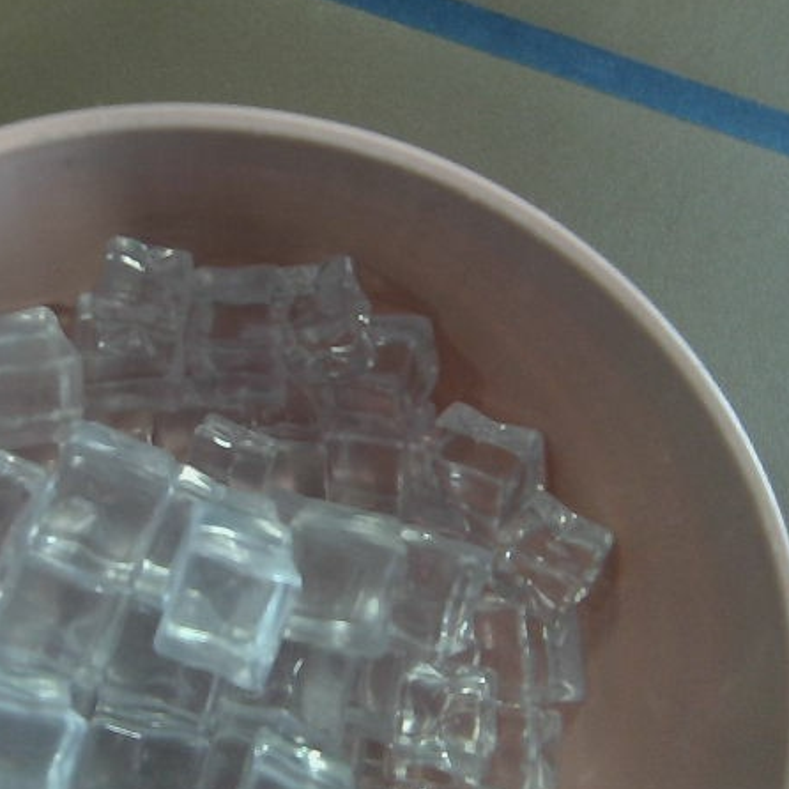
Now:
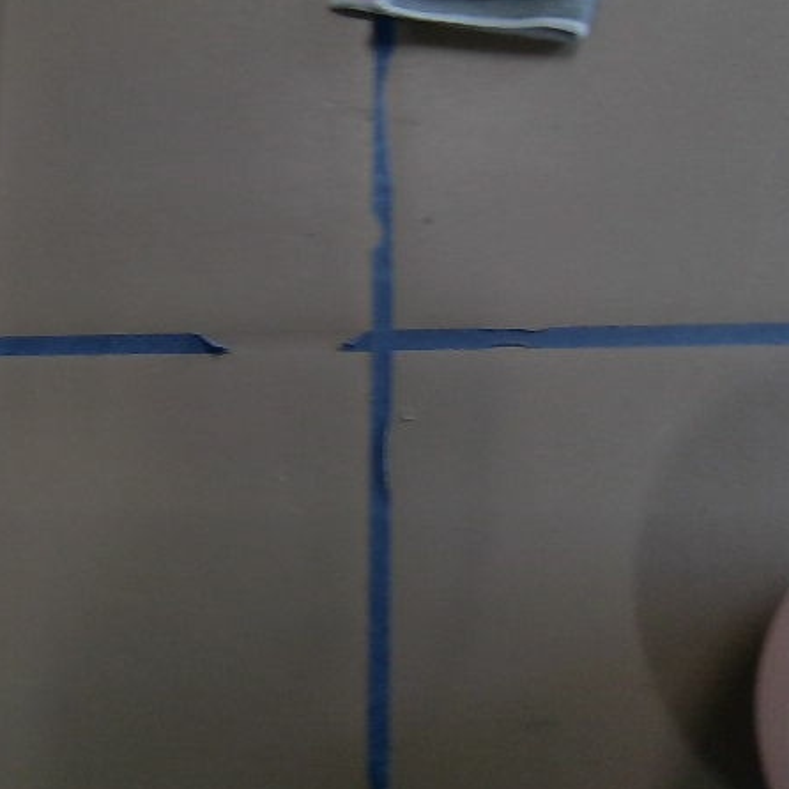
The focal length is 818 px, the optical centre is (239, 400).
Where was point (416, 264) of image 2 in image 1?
out of view
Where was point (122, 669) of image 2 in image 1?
out of view
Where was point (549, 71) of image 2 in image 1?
out of view
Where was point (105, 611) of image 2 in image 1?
out of view
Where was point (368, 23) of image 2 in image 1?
out of view
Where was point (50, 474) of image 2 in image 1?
out of view
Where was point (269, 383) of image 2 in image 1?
out of view
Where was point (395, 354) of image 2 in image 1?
out of view
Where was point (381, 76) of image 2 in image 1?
out of view
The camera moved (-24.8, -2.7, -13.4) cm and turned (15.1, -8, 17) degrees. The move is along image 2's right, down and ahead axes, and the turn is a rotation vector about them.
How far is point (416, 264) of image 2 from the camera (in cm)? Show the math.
Match in image 1: out of view, so can't triangulate
Estimated depth ≈ 38.7 cm
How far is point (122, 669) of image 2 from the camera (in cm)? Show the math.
Match in image 1: out of view, so can't triangulate
Estimated depth ≈ 37.9 cm
